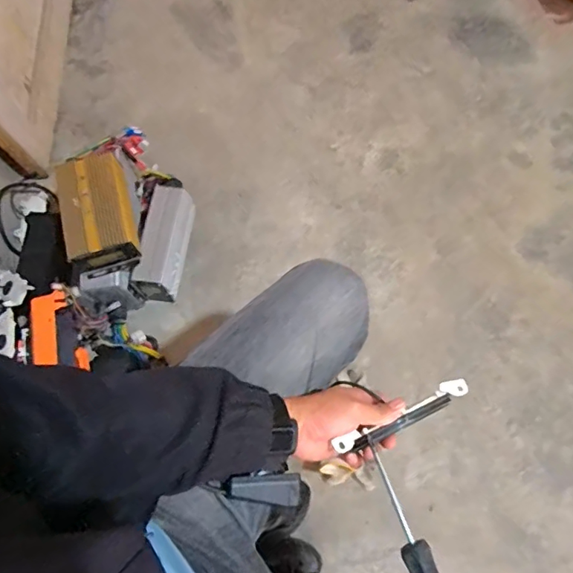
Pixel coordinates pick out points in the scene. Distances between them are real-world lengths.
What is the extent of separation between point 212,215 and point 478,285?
1.991 feet

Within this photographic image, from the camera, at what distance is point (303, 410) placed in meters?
0.461

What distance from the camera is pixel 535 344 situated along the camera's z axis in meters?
0.934

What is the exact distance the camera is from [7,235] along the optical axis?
1.079 metres

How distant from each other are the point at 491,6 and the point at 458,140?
1.332 feet

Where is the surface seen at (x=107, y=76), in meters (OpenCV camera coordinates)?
(-0.472, -0.552, 1.246)

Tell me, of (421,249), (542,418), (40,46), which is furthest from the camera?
(40,46)

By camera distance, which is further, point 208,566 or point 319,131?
point 319,131

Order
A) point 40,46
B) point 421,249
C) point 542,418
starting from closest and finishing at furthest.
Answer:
point 542,418
point 421,249
point 40,46

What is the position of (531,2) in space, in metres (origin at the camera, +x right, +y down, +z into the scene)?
(0.620, -0.720, 1.194)

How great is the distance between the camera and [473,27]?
1.192 meters

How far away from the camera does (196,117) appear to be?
1.166 meters

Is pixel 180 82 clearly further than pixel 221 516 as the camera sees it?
Yes

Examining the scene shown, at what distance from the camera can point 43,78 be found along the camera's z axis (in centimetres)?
116.1

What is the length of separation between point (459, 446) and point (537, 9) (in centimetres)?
108.5

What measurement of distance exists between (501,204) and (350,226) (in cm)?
33.7

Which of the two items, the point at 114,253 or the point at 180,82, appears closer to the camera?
the point at 114,253

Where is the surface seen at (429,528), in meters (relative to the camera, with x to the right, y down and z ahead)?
(0.258, 0.435, 0.845)

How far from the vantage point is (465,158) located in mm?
1092

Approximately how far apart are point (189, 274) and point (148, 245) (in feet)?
0.432

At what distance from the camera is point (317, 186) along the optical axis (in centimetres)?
110.8

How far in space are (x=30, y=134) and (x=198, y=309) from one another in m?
0.550

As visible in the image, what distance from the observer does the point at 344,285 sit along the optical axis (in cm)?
54.9
